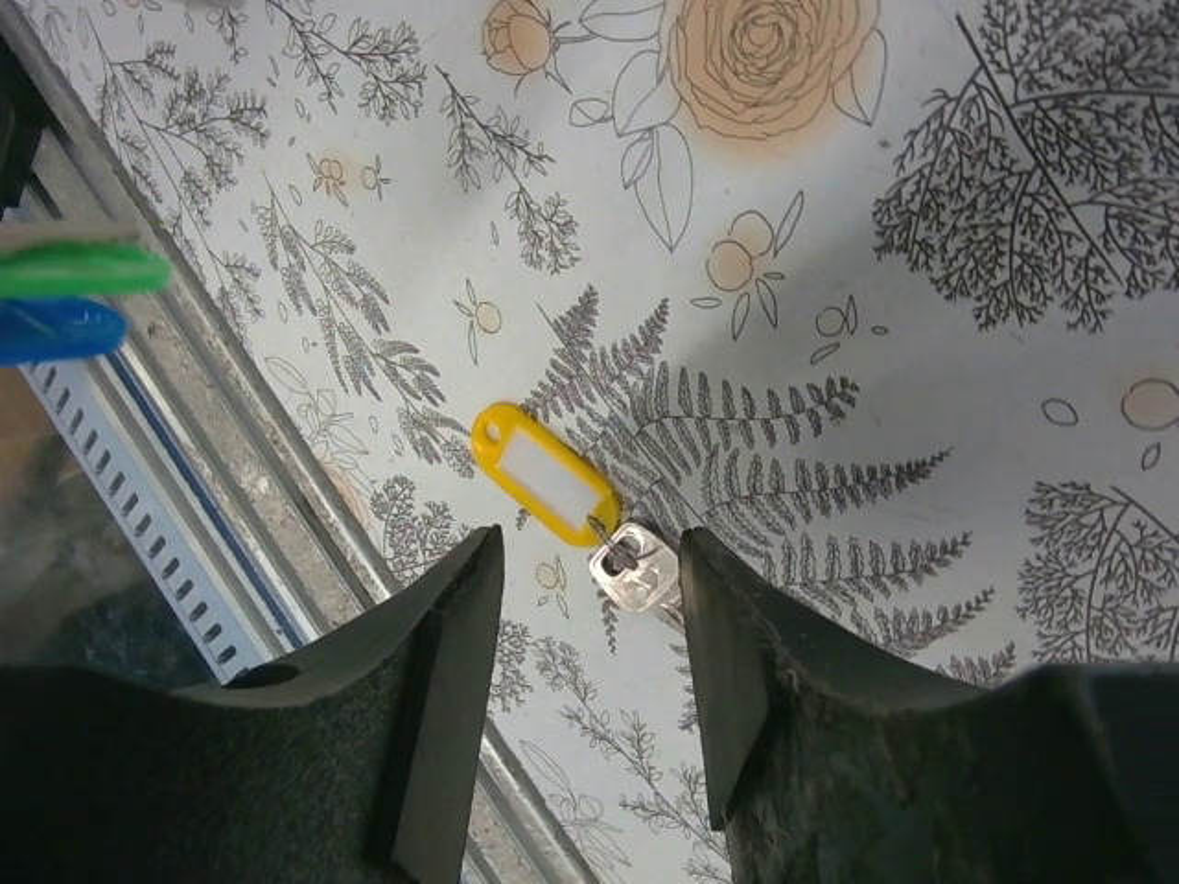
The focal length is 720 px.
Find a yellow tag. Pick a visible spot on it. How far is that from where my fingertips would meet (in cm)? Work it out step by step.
Where the fingertips would meet: pixel (592, 540), depth ≈ 14.9 cm
Yellow tag: pixel (544, 476), depth ≈ 19.2 cm
Ahead = object depth − fingertip depth = 19.2 − 14.9 = 4.3 cm
Right of the fingertips ≈ -1.3 cm
Down from the fingertips ≈ -1.2 cm
Distance = √(ahead² + right² + down²) = √(4.3² + (-1.3)² + (-1.2)²) = 4.6 cm
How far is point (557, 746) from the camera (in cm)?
22.3
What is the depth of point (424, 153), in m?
0.18
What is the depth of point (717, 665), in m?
0.10
